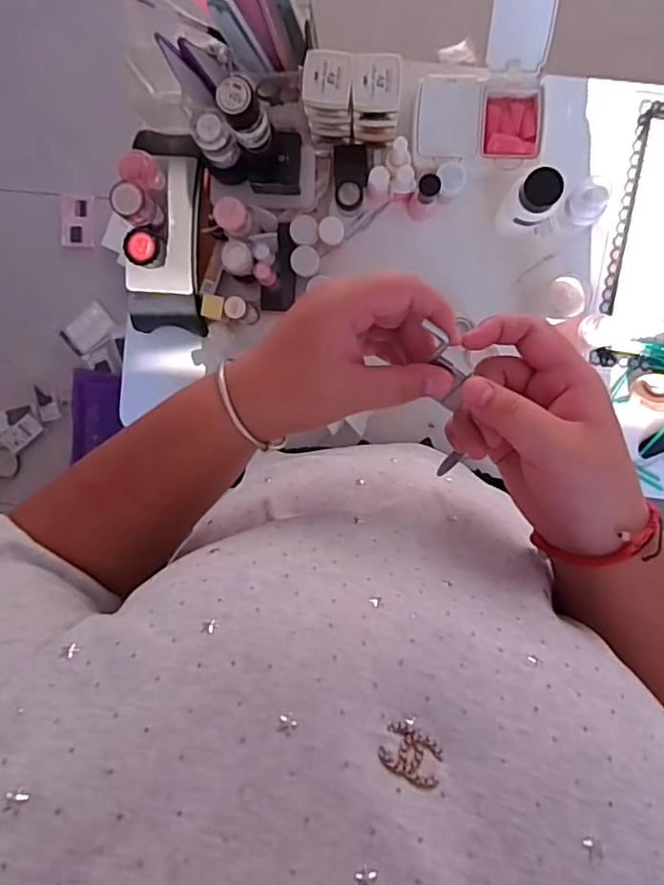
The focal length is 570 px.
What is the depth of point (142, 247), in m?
0.574
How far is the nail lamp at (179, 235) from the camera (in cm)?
62.0
